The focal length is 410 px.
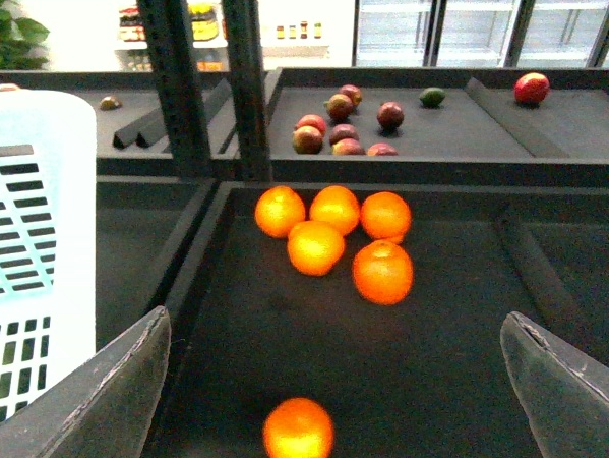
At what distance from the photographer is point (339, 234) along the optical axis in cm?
69.6

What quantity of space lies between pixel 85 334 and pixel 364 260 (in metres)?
0.468

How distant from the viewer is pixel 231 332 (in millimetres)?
591

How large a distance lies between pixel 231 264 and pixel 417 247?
0.340 metres

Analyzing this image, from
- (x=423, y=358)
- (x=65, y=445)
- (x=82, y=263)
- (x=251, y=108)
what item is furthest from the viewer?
(x=251, y=108)

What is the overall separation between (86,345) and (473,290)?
1.976 ft

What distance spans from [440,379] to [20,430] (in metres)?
0.550

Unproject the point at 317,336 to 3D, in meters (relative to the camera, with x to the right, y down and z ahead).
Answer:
(0.020, 0.159, 0.598)

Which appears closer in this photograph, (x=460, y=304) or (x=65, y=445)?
(x=65, y=445)

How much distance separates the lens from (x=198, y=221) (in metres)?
0.709

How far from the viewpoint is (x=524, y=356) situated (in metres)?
0.090

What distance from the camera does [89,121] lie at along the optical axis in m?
0.271

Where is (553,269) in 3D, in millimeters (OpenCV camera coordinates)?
(400, 65, 646)

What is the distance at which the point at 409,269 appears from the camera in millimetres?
613

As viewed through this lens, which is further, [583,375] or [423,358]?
[423,358]

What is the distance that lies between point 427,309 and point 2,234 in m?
0.548

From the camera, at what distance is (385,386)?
1.742 feet

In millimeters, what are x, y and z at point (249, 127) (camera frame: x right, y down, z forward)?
(-105, -194, 779)

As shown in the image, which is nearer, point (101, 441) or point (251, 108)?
point (101, 441)

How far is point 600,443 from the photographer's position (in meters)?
0.071

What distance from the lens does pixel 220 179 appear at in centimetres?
86.1

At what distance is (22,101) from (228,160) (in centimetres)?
57.9

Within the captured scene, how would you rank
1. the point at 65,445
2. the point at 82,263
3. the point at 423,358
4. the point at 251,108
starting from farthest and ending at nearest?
the point at 251,108 → the point at 423,358 → the point at 82,263 → the point at 65,445
